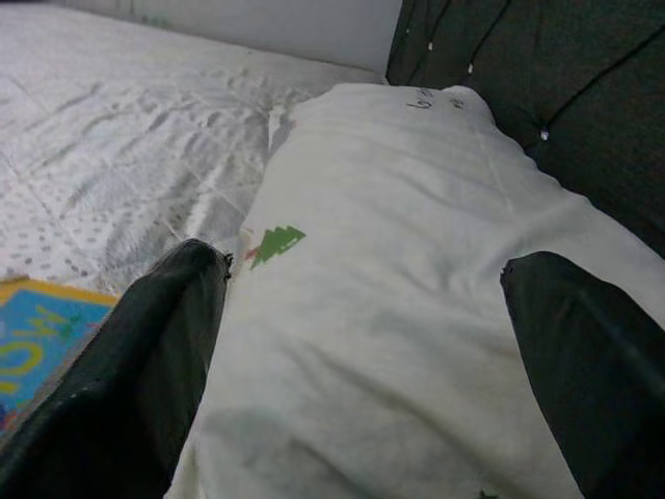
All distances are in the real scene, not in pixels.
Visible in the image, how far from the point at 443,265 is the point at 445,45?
28.99 inches

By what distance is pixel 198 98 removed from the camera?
87.1 centimetres

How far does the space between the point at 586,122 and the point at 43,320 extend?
525 millimetres

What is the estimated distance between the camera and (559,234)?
0.902ft

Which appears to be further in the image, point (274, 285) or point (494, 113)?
point (494, 113)

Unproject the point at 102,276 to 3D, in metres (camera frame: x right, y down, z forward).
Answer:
(-0.220, 0.030, 0.412)

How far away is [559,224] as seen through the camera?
0.286 meters

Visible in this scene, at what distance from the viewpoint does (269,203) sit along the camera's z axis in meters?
0.374

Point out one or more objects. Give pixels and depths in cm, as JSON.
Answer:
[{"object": "pillow", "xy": [405, 301], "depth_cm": 24.0}]

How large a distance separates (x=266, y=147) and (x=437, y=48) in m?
0.434

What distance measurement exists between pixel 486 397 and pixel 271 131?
688mm

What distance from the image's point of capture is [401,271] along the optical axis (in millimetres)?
254

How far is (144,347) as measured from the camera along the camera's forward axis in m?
0.061

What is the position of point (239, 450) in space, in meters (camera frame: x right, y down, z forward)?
(-0.052, 0.117, 0.243)

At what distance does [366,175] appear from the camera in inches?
13.13

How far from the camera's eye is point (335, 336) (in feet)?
0.788

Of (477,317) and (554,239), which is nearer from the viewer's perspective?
(477,317)

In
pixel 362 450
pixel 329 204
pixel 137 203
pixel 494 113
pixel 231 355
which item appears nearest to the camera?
pixel 362 450
